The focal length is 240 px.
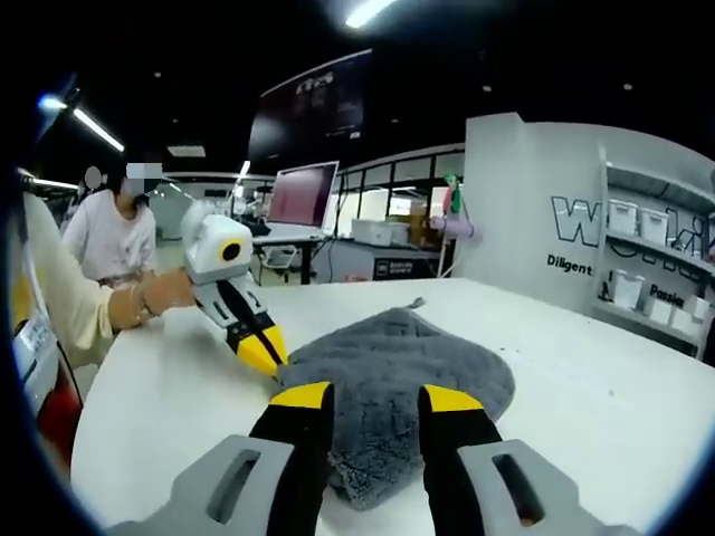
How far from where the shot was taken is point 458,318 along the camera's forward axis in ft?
1.642

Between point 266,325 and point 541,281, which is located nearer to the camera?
point 266,325

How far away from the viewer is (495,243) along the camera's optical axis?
2.349 m

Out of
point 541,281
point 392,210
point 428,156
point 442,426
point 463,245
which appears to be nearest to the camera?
point 442,426

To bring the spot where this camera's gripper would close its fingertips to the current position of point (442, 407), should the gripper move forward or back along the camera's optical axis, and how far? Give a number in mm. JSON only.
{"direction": "back", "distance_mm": 44}

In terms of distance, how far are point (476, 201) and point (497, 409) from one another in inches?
108.10

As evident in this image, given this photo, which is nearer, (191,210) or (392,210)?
(191,210)

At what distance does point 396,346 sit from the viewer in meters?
0.223

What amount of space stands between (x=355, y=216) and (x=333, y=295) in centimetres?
524.6

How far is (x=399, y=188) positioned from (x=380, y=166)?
86.3cm

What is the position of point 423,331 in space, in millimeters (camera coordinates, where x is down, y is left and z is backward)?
(56, -57, -246)

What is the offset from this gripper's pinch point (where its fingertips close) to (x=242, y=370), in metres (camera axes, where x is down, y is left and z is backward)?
(0.051, 0.160, -0.104)

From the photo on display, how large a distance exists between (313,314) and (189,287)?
0.809 feet

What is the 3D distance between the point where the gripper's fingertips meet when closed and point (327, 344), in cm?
12.0

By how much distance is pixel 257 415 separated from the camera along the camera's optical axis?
0.170 metres

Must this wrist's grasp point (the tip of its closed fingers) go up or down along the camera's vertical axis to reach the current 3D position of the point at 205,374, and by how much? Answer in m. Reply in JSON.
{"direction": "down", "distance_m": 0.052}

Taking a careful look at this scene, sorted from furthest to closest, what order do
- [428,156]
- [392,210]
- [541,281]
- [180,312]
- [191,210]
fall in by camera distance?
[392,210], [428,156], [541,281], [180,312], [191,210]

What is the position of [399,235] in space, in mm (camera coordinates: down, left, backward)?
(-501, -325, -2669)

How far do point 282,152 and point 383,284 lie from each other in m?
0.610

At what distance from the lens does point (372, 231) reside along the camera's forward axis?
231.2cm

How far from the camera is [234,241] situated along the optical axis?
0.213m

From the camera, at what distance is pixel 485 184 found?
2356 millimetres

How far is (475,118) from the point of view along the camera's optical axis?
7.511ft

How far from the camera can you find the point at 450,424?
0.072 meters

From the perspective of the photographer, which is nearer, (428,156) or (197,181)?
(428,156)

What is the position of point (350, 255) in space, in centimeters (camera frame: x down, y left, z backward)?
(-25.3, 22.2, -251.8)

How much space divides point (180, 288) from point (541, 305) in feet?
3.310
